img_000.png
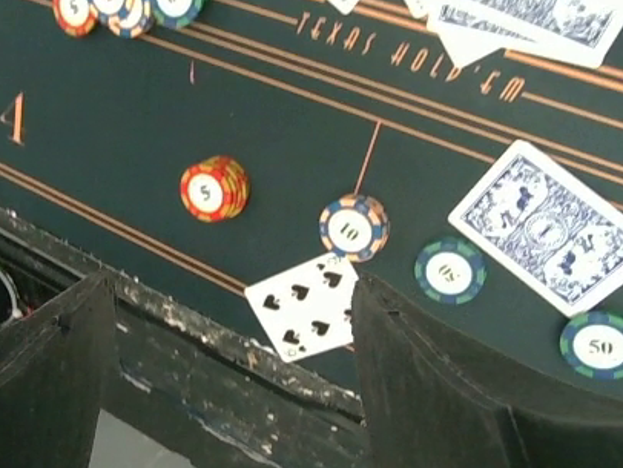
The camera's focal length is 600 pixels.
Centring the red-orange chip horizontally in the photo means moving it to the right.
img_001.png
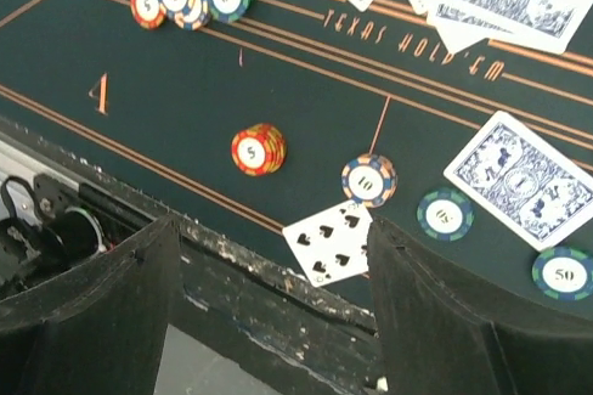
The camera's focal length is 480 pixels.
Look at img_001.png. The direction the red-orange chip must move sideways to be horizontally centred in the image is right.
